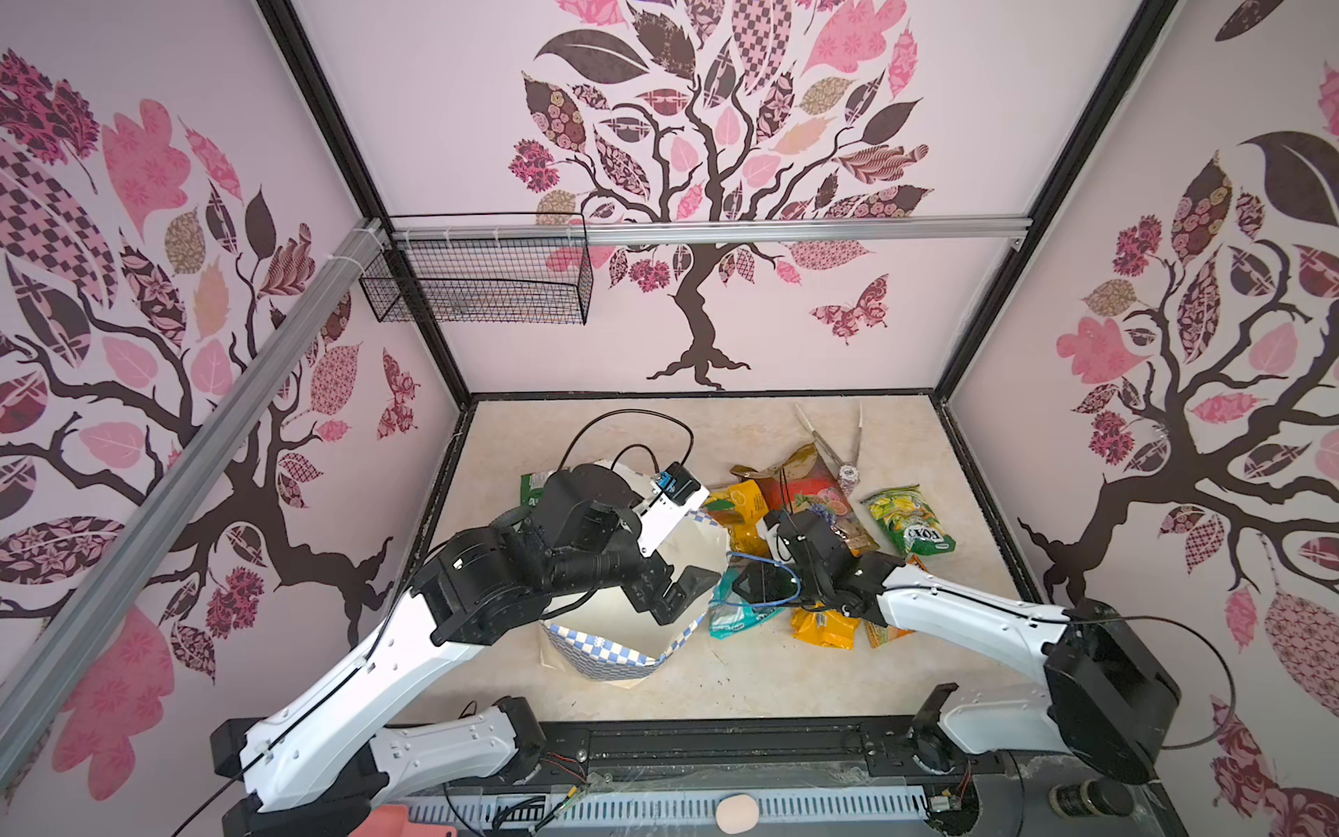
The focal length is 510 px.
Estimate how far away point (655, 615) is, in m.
0.526
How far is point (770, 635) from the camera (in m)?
0.872
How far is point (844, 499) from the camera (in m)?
1.005
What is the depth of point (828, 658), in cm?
85.1
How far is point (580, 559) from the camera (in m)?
0.455
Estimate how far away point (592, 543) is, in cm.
42.9
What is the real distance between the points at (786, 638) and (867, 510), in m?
0.313
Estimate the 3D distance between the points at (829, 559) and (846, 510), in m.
0.340
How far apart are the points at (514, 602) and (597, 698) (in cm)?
51.8
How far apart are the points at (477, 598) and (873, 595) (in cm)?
43.9
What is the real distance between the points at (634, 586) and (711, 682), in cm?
40.6
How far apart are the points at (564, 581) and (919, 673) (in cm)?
68.2
